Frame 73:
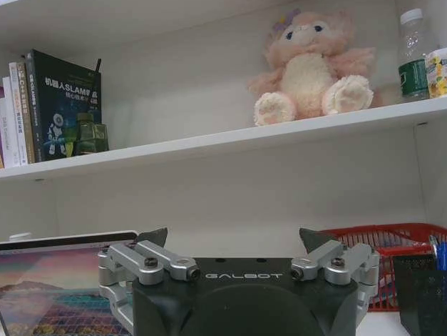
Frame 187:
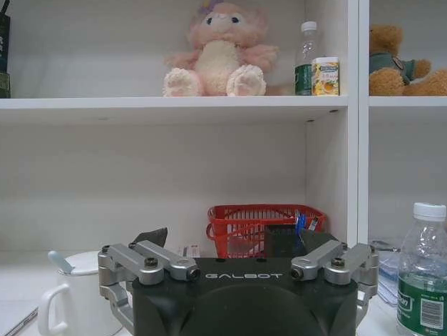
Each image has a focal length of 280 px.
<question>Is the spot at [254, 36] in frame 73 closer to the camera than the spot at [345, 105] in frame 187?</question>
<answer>no</answer>
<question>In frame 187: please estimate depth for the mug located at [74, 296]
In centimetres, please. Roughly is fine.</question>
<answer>35 cm</answer>
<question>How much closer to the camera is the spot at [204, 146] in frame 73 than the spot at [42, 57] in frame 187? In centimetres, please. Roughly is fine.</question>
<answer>23 cm</answer>
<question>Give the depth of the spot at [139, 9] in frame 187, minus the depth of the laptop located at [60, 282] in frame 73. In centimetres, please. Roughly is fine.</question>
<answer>27 cm</answer>
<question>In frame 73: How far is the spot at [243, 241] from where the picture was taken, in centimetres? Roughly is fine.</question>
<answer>70 cm</answer>
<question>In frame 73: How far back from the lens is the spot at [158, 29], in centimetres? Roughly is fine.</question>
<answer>72 cm</answer>
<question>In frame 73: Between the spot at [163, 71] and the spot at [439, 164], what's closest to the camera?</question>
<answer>the spot at [439, 164]</answer>
